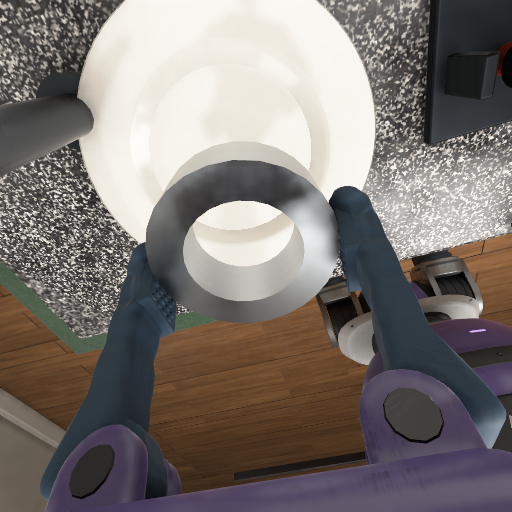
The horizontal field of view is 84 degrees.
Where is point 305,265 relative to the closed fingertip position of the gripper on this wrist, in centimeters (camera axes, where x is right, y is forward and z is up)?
(2.4, -2.0, -1.0)

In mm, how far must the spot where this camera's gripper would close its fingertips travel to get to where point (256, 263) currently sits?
189

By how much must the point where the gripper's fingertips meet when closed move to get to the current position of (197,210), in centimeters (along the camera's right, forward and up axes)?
(-1.7, -3.6, 1.0)

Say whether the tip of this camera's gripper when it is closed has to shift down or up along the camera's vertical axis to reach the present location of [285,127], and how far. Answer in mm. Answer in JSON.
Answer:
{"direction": "up", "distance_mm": 109}

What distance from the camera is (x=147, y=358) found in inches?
3.82

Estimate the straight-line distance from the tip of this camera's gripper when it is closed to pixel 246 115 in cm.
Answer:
16.2

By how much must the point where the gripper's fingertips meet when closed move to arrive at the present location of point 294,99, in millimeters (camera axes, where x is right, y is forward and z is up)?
(36, 107, 128)

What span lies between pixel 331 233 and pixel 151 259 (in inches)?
2.78

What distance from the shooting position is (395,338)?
65 mm

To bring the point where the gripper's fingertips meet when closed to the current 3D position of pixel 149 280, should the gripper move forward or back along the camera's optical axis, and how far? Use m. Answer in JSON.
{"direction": "back", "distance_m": 0.023}

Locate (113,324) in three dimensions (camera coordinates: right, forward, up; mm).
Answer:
(-50, 99, -24)

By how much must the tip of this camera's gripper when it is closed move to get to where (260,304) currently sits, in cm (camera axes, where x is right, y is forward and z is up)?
(0.6, -0.8, -2.8)

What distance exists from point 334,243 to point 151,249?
0.071 m

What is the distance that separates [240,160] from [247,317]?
0.236 ft

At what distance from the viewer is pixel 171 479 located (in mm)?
69

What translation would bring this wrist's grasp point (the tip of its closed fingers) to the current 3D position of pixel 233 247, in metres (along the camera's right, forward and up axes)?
(-0.021, 0.177, 0.003)

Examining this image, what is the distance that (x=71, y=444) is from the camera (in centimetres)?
6.7

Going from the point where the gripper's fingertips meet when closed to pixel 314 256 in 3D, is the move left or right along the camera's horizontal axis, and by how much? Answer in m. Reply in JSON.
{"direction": "right", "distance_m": 0.027}

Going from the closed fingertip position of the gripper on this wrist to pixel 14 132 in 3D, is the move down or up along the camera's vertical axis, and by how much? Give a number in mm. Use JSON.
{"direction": "up", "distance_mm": 60}

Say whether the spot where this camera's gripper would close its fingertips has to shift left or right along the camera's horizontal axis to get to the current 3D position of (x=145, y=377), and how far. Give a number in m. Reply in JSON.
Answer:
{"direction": "left", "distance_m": 0.032}
